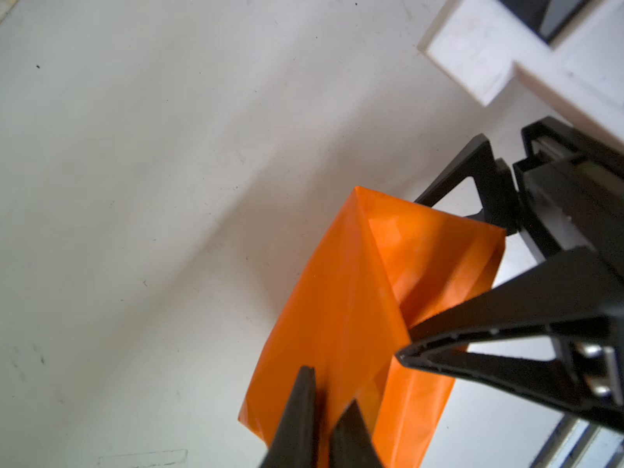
What depth would a depth sensor at the camera report for the point at x=113, y=171?
0.284 m
distance from camera to the point at x=185, y=258?
0.270 m
Depth to the point at x=17, y=87, please.
0.301 m
depth from camera for the point at x=364, y=136
0.263 m
what is distance of the point at x=43, y=347 to the camera
0.278 m
Tell me how far into the scene the point at x=23, y=95 sits, measured from the camera.
0.299 m
Tell me the distance between the point at x=113, y=171 and the point at x=364, y=136.
0.265 m
